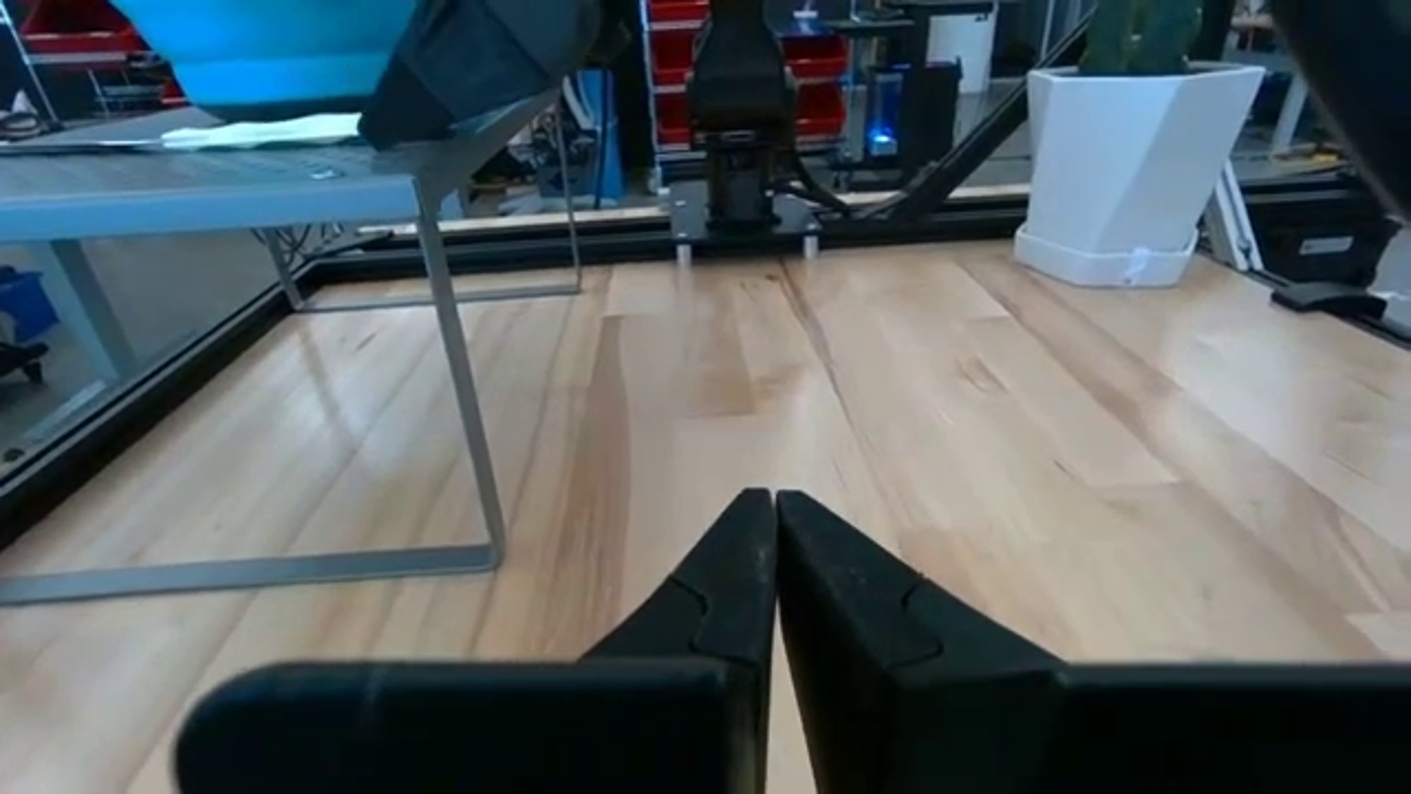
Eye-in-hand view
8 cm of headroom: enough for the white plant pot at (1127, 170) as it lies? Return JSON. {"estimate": false}
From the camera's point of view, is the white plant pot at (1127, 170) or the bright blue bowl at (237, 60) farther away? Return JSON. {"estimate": "white plant pot"}
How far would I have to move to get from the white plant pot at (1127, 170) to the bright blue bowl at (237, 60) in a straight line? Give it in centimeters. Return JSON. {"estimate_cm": 51.1}
